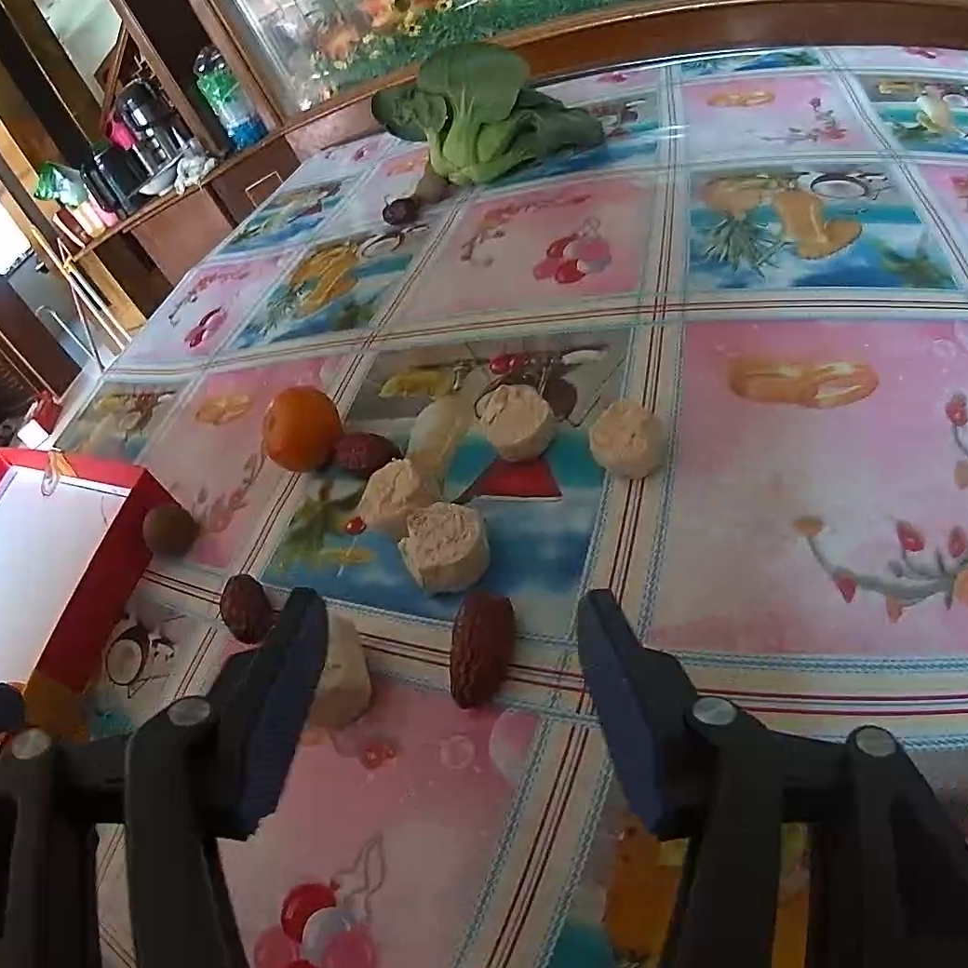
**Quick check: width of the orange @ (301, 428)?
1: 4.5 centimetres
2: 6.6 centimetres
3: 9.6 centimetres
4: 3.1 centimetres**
4

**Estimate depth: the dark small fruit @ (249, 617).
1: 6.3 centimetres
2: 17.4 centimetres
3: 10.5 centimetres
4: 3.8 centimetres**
2

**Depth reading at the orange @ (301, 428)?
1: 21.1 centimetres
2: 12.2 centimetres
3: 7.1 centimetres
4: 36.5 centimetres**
1

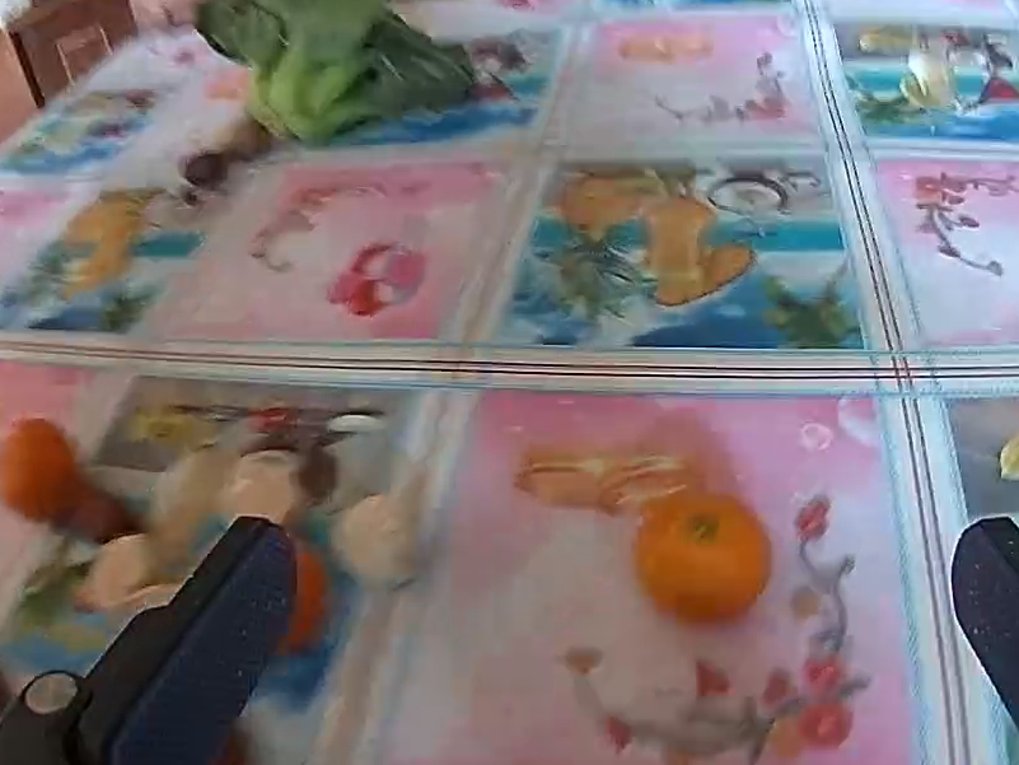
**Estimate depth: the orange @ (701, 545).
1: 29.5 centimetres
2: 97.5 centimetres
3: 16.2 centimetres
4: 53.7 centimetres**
3

